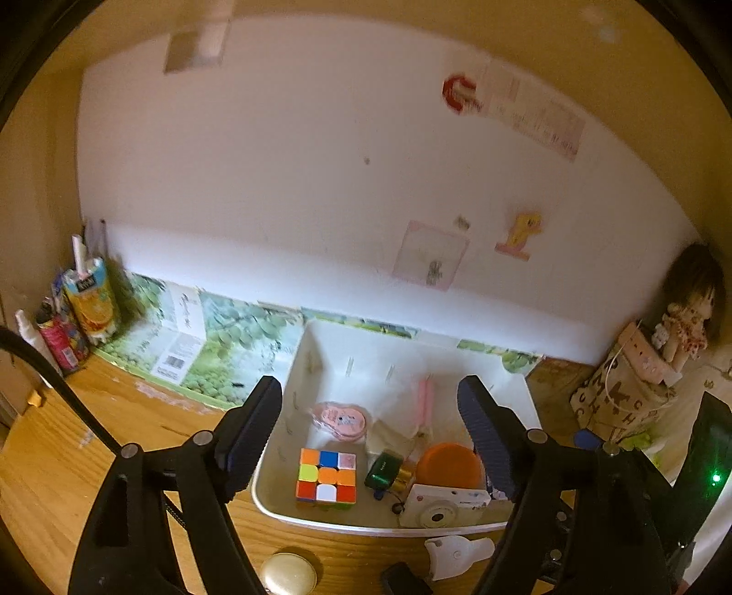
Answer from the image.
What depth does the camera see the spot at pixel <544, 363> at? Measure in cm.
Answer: 39.6 centimeters
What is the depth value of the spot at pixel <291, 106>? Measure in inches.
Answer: 8.5 inches
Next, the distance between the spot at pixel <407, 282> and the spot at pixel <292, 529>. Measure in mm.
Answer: 309 millimeters
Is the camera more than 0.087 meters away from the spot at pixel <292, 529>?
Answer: yes
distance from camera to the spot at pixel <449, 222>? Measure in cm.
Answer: 28.1 centimeters
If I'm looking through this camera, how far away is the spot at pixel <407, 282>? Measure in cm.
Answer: 32.5 centimeters
